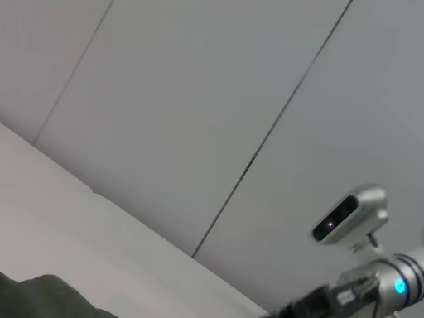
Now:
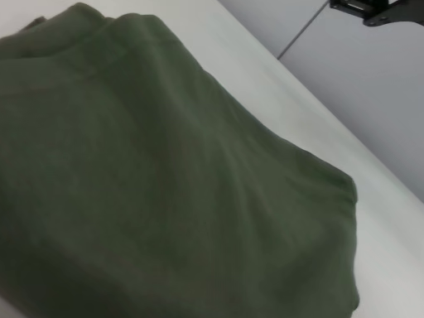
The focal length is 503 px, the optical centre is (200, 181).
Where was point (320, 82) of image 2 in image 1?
[235, 268]
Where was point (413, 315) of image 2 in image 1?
out of view
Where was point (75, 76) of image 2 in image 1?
out of view
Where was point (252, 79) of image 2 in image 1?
[166, 283]
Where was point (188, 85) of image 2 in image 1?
out of view
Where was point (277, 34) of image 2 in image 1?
[187, 231]
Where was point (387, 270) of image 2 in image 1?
out of view
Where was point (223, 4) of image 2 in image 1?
[134, 213]
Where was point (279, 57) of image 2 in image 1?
[193, 251]
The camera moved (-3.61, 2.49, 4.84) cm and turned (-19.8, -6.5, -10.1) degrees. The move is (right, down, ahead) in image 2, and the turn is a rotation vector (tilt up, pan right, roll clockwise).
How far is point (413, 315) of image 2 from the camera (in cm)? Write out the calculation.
Match in image 1: out of view, so can't triangulate
Depth ~ 42.3 cm
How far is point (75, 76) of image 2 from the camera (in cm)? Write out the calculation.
Match in image 1: out of view, so can't triangulate
Depth ~ 23.3 cm
